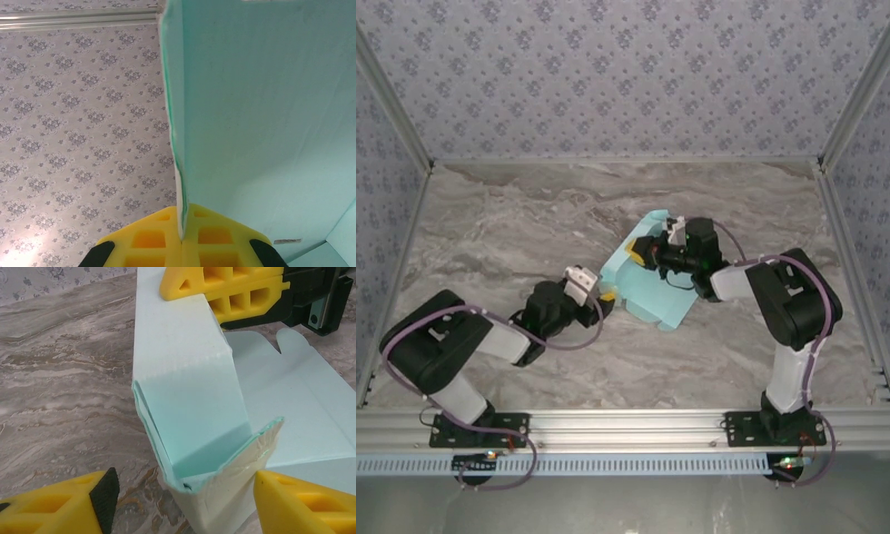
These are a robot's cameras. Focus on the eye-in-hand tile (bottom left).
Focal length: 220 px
**Question:** For the gripper to line up with the box at x=189, y=395, what vertical move in the gripper's frame is needed?
**Answer:** A correction of 0.038 m up.

**Question:** How far in front of the end effector tip, along its axis, is the box at x=189, y=395?
**Answer:** 0.007 m forward.

**Question:** Is the box at x=189, y=395 left or right of the gripper, and by how much?
**Answer:** My estimate is 0.002 m right.

